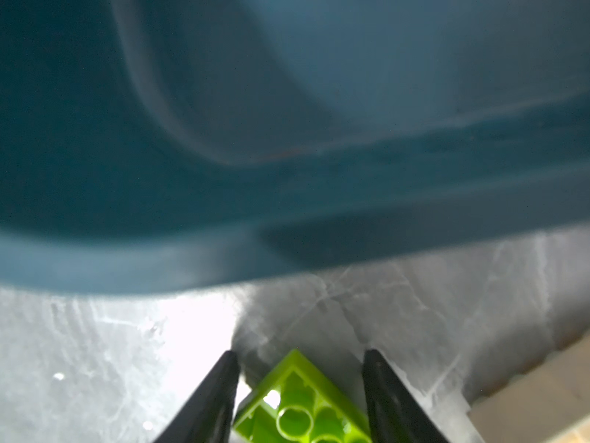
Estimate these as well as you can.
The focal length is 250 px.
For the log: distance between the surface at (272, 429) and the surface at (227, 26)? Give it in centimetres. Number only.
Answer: 12.9
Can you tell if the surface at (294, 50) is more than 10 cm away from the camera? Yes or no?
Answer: no
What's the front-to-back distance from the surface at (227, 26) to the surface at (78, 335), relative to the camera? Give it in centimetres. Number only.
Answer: 2.2
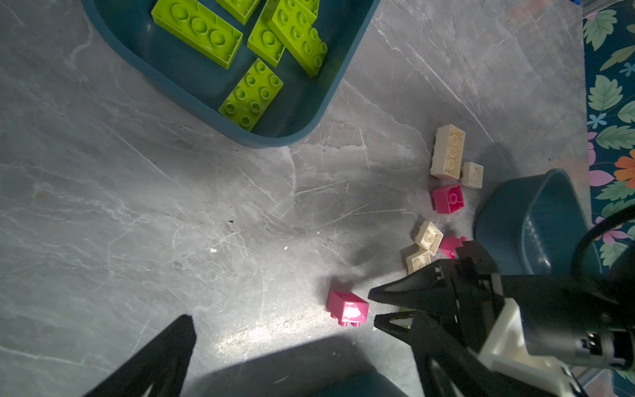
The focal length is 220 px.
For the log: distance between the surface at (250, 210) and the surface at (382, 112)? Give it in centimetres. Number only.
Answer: 20.0
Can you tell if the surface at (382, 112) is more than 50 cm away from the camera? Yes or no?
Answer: no
